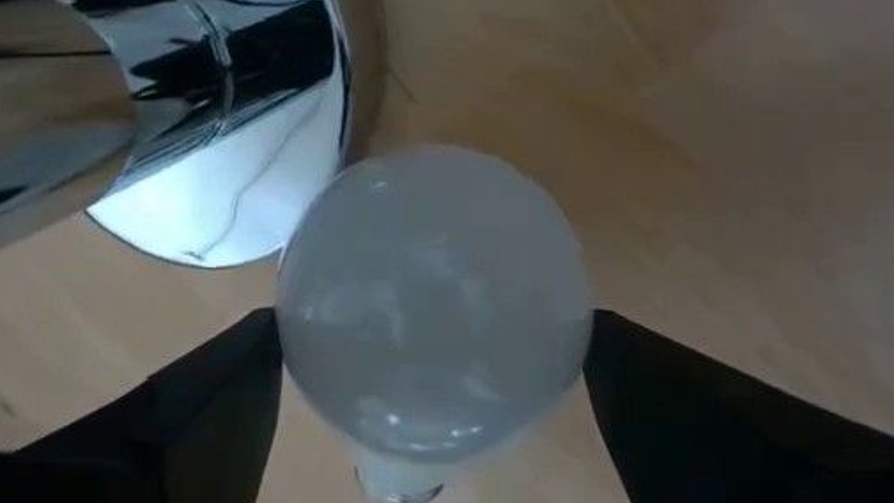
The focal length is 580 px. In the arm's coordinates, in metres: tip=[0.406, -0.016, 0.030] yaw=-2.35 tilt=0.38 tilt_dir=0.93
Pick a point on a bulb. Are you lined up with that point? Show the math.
Bulb: at (434, 293)
Spot straight below the gripper: (443, 337)
Offset right in the picture: about 0.003 m
Offset up in the picture: about 0.018 m
Picture right, in the arm's axes = (cos(yaw), sin(yaw)) = (cos(-2.35), sin(-2.35)) = (-0.703, -0.711)
Picture up, in the arm's axes = (-sin(yaw), cos(yaw)) = (0.711, -0.703)
Move = offset right * picture right + offset up * picture up = 0.003 * (-0.703, -0.711) + 0.018 * (0.711, -0.703) = (0.011, -0.015) m
New position = tip + move = (0.406, -0.016) + (0.011, -0.015) = (0.417, -0.031) m
Distance to move = sqrt(0.011^2 + (-0.015)^2) = 0.019 m
Lined up (within 0.02 m)? 0.019 < 0.02, so yes
